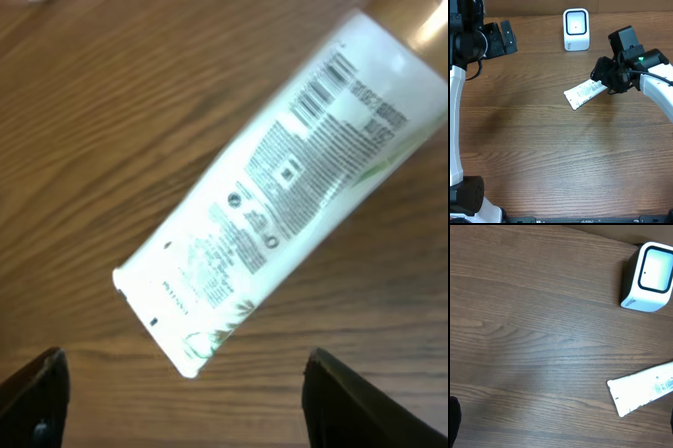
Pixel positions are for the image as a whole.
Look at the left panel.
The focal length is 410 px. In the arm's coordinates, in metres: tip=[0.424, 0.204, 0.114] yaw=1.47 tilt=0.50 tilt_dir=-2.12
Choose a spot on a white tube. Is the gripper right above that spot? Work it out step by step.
White tube: pixel (289, 187)
Going straight down, the gripper lands at: (276, 264)
Error right in the image ≈ 0.005 m
Error up in the image ≈ 0.034 m
Image right, in the arm's axes = (cos(yaw), sin(yaw)) = (cos(1.47), sin(1.47)) = (0.101, 0.995)
Image up, in the arm's axes = (-sin(yaw), cos(yaw)) = (-0.995, 0.101)
Move = error right × image right + error up × image up = 0.005 × (0.101, 0.995) + 0.034 × (-0.995, 0.101) = (-0.033, 0.008) m
Target = tip + move = (0.424, 0.204) + (-0.033, 0.008) = (0.391, 0.212) m
Length of the move = √((-0.033)² + 0.008²) = 0.034 m
Lined up (within 0.02 m)? 0.034 ≥ 0.02, so no
